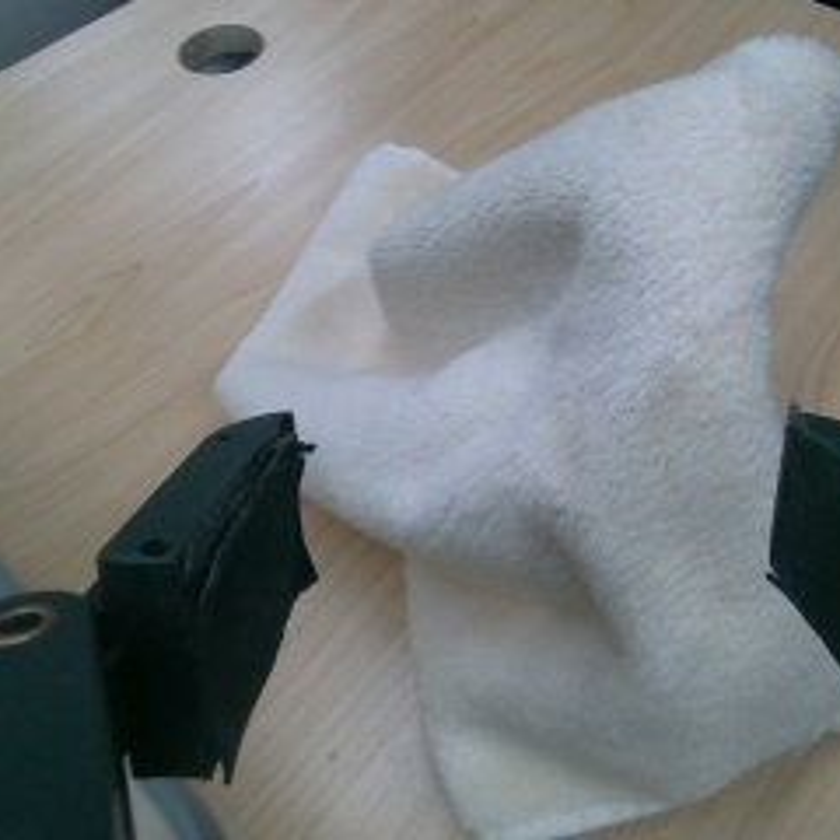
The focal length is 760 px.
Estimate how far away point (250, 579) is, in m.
0.08
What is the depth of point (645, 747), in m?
0.19
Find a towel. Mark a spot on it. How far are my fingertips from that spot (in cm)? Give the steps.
Where the fingertips would meet: pixel (523, 470), depth ~ 11.4 cm
Towel: pixel (579, 537), depth ~ 17.2 cm
Forward = object depth - fingertip depth = 17.2 - 11.4 = 5.8 cm
Right of the fingertips ~ 1.8 cm
Down from the fingertips ~ 1.9 cm
Straight-line distance = sqrt(forward**2 + right**2 + down**2) = sqrt(5.8**2 + 1.8**2 + 1.9**2) = 6.4 cm
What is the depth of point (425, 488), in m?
0.20
